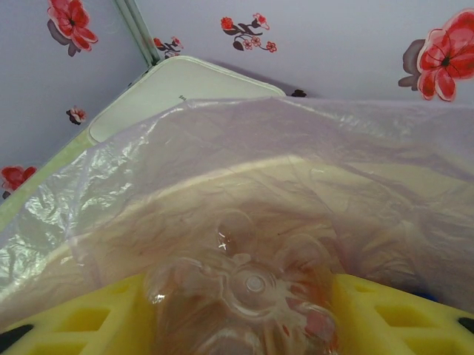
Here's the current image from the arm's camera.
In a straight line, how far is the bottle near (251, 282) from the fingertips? It measures 1.0 centimetres.
